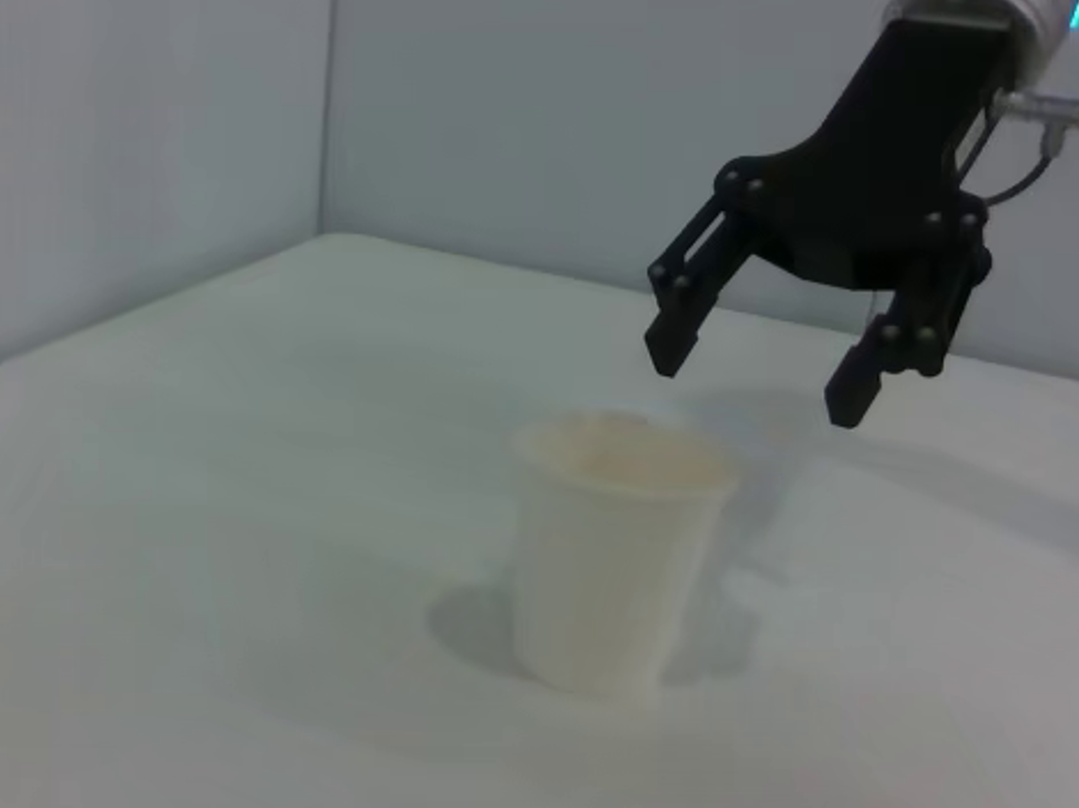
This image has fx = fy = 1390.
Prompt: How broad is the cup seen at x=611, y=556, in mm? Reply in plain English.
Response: The cup seen at x=611, y=556 has a width of 60 mm.

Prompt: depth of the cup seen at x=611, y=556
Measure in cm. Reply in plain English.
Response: Seen from the camera, the cup seen at x=611, y=556 lies at a depth of 44.4 cm.

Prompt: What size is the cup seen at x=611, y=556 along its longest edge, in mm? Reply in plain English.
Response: The real-world length of the cup seen at x=611, y=556 comes to approximately 99 mm.

